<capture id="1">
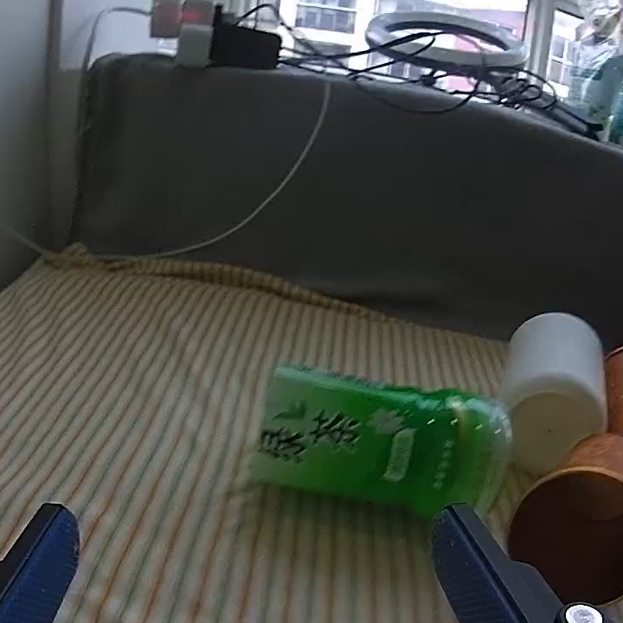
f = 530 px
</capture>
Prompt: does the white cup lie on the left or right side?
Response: right

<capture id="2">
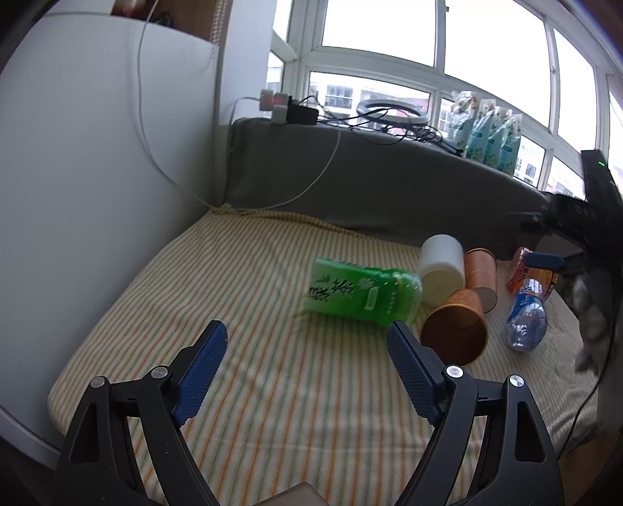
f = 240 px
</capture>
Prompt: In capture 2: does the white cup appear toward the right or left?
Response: right

